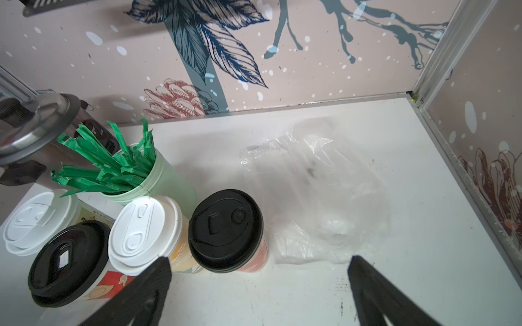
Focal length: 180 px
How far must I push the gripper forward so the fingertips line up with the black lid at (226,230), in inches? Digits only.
3.3

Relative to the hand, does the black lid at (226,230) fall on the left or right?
left

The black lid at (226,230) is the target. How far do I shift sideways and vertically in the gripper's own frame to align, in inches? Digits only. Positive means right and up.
-1.5, -2.5

